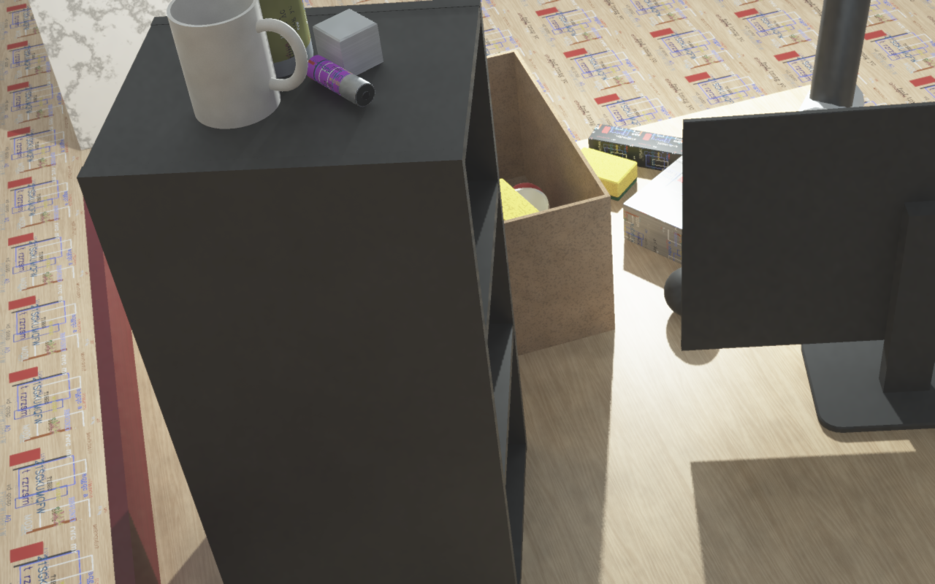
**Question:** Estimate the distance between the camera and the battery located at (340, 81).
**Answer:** 109.0 cm.

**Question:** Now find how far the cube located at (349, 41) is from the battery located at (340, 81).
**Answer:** 3.9 cm.

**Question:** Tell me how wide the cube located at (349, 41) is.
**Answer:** 5.3 cm.

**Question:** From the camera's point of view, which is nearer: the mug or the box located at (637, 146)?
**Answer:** The mug.

